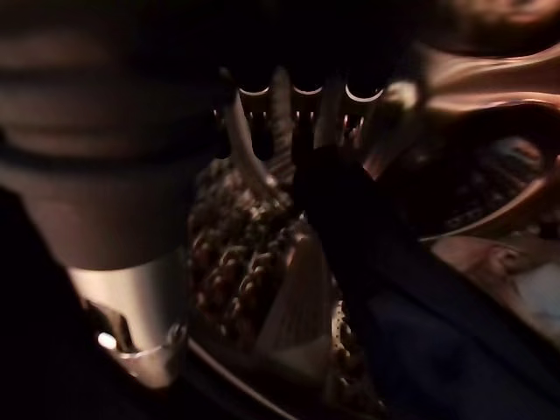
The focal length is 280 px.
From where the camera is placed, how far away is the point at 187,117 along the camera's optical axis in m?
0.053

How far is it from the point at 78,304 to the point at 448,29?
0.689 feet

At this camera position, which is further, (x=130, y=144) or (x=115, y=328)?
(x=115, y=328)

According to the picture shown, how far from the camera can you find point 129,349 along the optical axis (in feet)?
0.243

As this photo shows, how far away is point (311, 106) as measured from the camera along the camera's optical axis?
0.103m

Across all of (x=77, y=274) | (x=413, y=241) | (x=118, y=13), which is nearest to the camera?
(x=118, y=13)

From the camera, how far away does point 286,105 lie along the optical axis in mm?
118

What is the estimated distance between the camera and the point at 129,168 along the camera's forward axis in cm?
5.0

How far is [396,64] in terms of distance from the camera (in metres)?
0.147

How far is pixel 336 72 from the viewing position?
0.309 feet

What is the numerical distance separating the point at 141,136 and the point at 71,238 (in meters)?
0.025

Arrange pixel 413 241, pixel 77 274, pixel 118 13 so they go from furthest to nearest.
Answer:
pixel 413 241 > pixel 77 274 > pixel 118 13

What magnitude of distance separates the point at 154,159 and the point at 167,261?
0.084ft

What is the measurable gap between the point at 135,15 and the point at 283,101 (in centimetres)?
8.5

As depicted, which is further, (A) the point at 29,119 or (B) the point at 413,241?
(B) the point at 413,241

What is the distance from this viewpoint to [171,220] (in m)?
0.062

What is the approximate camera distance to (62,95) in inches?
1.65

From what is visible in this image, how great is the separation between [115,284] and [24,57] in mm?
44

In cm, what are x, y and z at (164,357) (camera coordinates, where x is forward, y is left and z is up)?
(7.9, 2.9, -3.8)

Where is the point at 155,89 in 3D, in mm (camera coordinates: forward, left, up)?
(47, 19, 23)

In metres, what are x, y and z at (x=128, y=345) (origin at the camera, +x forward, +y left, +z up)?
(0.073, 0.037, -0.032)

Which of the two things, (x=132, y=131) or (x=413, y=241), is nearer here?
(x=132, y=131)
